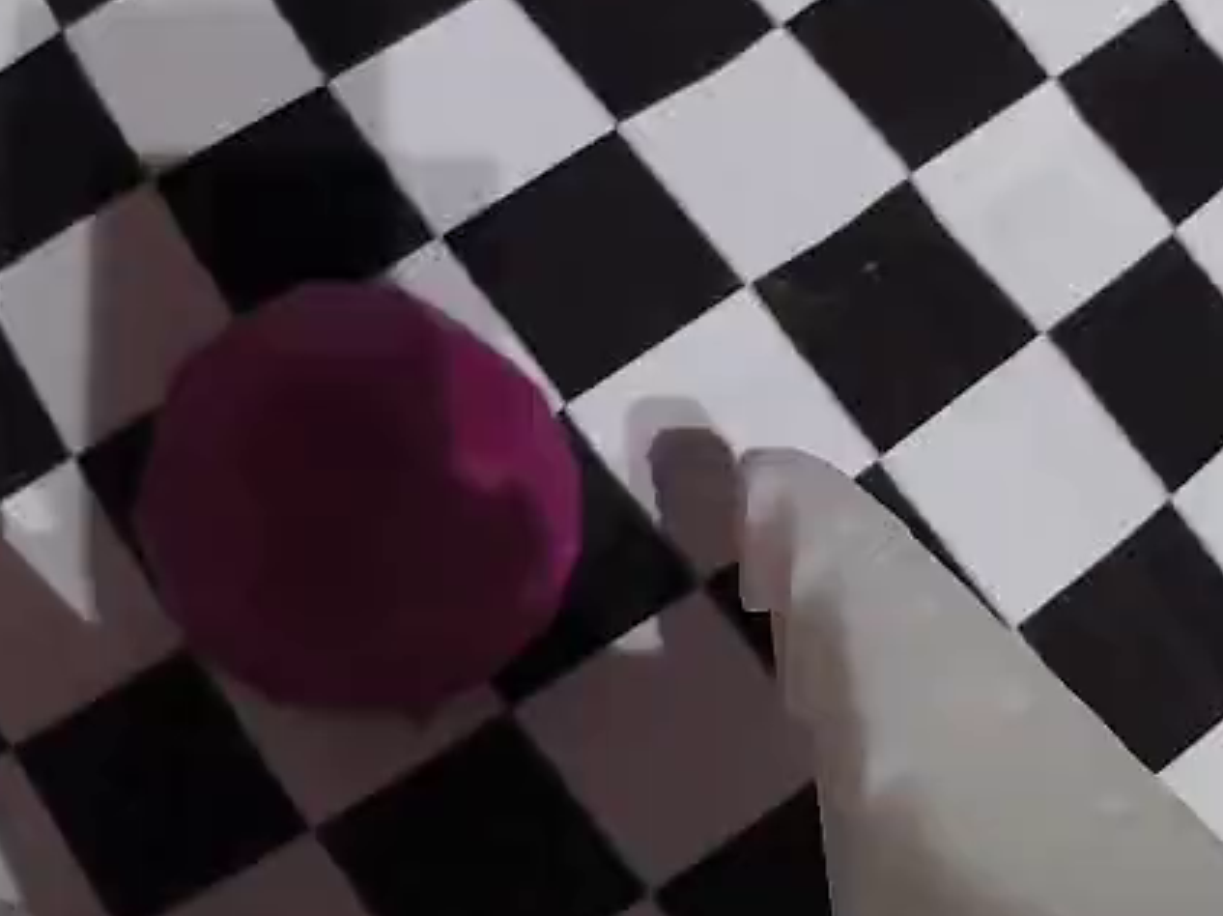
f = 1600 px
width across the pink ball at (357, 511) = 3 cm
